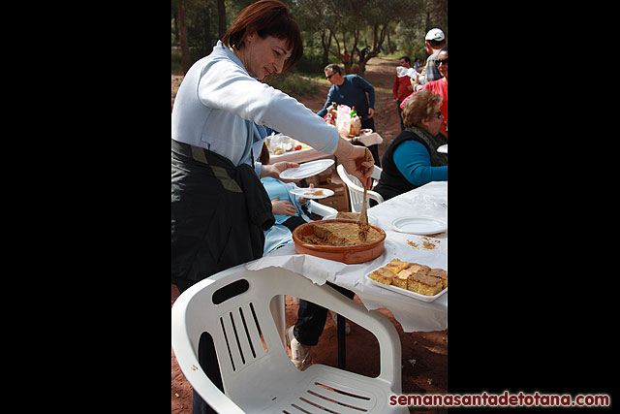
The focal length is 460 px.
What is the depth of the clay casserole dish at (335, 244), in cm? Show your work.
Edge pixels: (292, 238), (384, 243)
Actual size ≈ 32.5 cm
Apparent size = √((384 − 292)² + (243 − 238)²) = 92 px
Depth = focal length × actual size ÷ apparent size = 460 × 32.5 ÷ 92 = 162.5 cm
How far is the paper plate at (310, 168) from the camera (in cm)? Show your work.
Edge pixels: (279, 177), (334, 162)
Actual size ≈ 30.4 cm
Apparent size = √((334 − 279)² + (177 − 162)²) = 57 px
Depth = focal length × actual size ÷ apparent size = 460 × 30.4 ÷ 57 = 245.3 cm
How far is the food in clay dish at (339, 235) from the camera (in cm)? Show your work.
Edge pixels: (297, 234), (383, 233)
Actual size ≈ 33.0 cm
Apparent size = √((383 − 297)² + (234 − 233)²) = 86 px
Depth = focal length × actual size ÷ apparent size = 460 × 33.0 ÷ 86 = 176.5 cm
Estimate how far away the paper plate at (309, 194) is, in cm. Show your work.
Edge pixels: (290, 192), (334, 194)
Actual size ≈ 23.4 cm
Apparent size = √((334 − 290)² + (194 − 192)²) = 44 px
Depth = focal length × actual size ÷ apparent size = 460 × 23.4 ÷ 44 = 244.6 cm
